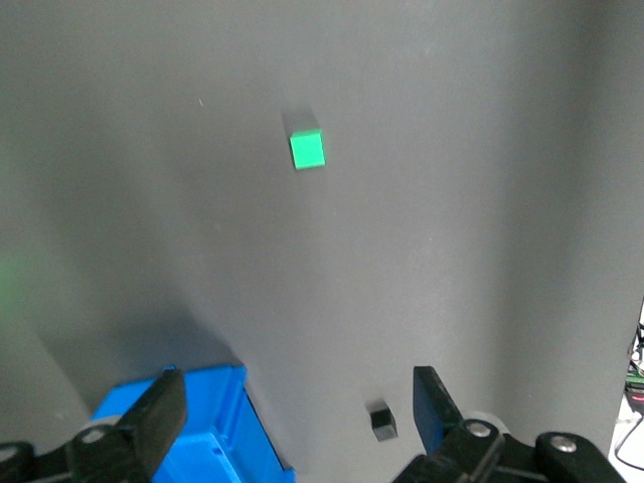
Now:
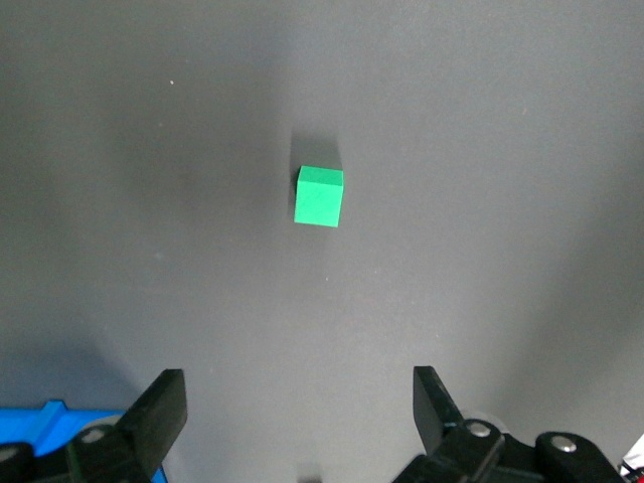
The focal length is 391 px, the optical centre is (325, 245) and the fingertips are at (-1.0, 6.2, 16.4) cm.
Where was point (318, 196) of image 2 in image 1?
[306, 145]
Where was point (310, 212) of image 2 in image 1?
[304, 158]
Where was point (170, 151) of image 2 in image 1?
[208, 146]
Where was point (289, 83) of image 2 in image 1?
[270, 81]
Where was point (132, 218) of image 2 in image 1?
[193, 201]
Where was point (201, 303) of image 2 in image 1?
[253, 256]
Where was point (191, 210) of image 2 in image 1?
[231, 184]
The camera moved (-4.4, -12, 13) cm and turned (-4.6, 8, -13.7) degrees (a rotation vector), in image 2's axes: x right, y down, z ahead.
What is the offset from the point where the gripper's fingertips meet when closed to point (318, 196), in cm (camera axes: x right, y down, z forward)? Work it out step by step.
Same point in image 1: (306, 145)
Lens distortion: small
Corrected for the turn = (306, 145) rotated by (4.6, -8, 13.7) degrees = (279, 101)
Disparity in y = 101 - 196 = -95 px
Pixels from centre = 101 - 245 = -144 px
Depth = (focal length · move down - pixels from centre · move ahead) / disparity = (391 · (-12) - (-144) · 13) / (-95) = (-4692 - (-1872)) / (-95) = -2820 / (-95) = 29.7 cm
Right of the camera = (x - centre x) · depth / focal length = (318 - 325) · 29.7 / 391 = -0.5 cm
Down from the camera = (y - centre y) · depth / focal length = (196 - 245) · 29.7 / 391 = -3.7 cm
Offset = (right, down, depth) - fingertips = (-0.5, -3.7, 29.7) - (-1.0, 6.2, 16.4) = (0.5, -9.9, 13.3) cm
Would closing now pinch that exact spot? no
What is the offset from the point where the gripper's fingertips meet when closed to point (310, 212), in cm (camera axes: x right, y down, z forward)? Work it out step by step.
Same point in image 1: (304, 158)
Lens distortion: small
Corrected for the turn = (304, 158) rotated by (4.6, -8, 13.7) degrees = (274, 114)
Disparity in y = 114 - 212 = -98 px
Pixels from centre = 114 - 245 = -131 px
Depth = (focal length · move down - pixels from centre · move ahead) / disparity = (391 · (-12) - (-131) · 13) / (-98) = (-4692 - (-1703)) / (-98) = -2989 / (-98) = 30.5 cm
Right of the camera = (x - centre x) · depth / focal length = (310 - 325) · 30.5 / 391 = -1.2 cm
Down from the camera = (y - centre y) · depth / focal length = (212 - 245) · 30.5 / 391 = -2.6 cm
Offset = (right, down, depth) - fingertips = (-1.2, -2.6, 30.5) - (-1.0, 6.2, 16.4) = (-0.2, -8.8, 14.1) cm
Would closing now pinch that exact spot? no
